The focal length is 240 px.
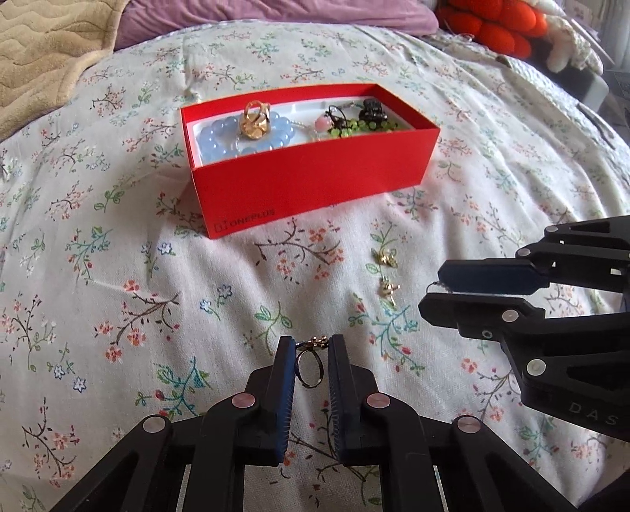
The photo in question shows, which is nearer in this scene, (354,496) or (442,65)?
(354,496)

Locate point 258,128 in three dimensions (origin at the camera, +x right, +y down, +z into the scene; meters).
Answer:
(-0.041, -0.100, 0.192)

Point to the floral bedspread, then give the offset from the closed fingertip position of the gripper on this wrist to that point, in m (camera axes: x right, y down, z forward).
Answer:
[117, 275], offset (-0.128, -0.028, 0.026)

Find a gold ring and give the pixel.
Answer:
(254, 117)

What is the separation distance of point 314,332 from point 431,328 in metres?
0.072

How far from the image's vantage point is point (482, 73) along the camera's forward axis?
393 mm

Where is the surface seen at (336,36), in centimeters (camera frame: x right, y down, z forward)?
(3.6, -38.8, 37.8)

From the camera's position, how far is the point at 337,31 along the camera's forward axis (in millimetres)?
390

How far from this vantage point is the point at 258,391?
0.088 meters

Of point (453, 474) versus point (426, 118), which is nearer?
point (453, 474)

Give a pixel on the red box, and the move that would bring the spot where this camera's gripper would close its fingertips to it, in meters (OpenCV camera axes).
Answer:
[315, 173], offset (0.000, -0.093, 0.048)

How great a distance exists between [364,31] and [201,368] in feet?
1.943

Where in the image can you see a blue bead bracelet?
(221,138)

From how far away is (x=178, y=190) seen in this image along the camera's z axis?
0.200 m

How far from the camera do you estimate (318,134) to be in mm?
204

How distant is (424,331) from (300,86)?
8.36 inches

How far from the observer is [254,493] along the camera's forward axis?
10.3 centimetres

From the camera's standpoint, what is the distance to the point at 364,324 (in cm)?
16.0

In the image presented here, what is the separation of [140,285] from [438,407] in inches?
7.39

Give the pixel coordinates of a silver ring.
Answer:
(310, 368)

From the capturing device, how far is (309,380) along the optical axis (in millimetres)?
142

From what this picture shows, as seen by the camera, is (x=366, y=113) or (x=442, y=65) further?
(x=442, y=65)
